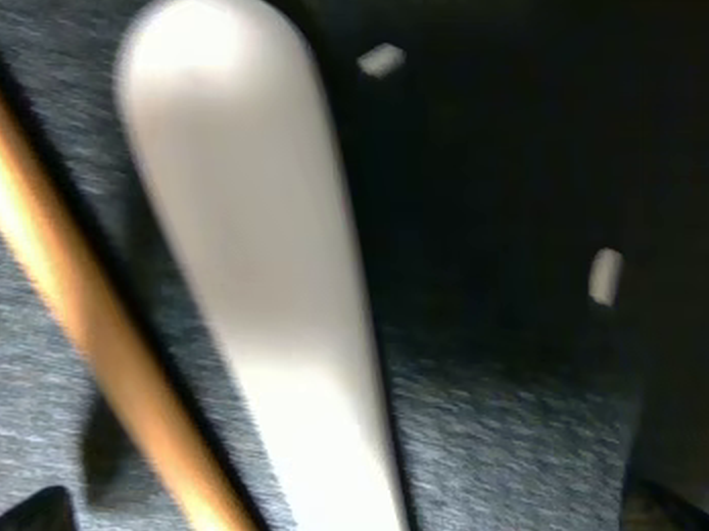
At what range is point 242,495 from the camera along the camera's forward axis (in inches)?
3.92

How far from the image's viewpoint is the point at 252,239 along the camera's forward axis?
0.086 meters

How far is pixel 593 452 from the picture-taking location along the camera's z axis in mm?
94

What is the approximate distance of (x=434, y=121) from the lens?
8.2cm

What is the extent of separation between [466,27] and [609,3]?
16 millimetres

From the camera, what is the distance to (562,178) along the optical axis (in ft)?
0.274

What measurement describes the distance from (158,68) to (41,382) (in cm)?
4.9

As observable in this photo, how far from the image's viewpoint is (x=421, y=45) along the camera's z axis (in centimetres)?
8.0

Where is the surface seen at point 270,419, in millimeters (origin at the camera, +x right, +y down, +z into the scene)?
(-12, 22, 95)

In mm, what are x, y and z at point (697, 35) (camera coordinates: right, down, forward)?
(40, -27, 78)

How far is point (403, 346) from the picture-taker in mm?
91

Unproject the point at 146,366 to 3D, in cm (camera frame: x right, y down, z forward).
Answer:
(-2.9, 1.4, 9.3)

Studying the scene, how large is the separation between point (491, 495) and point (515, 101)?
5.6 centimetres

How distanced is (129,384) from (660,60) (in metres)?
0.080

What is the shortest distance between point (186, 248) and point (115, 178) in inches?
0.50

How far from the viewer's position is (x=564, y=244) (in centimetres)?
8.6

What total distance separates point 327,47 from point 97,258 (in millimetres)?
41

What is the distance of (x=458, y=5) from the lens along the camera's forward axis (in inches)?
3.08
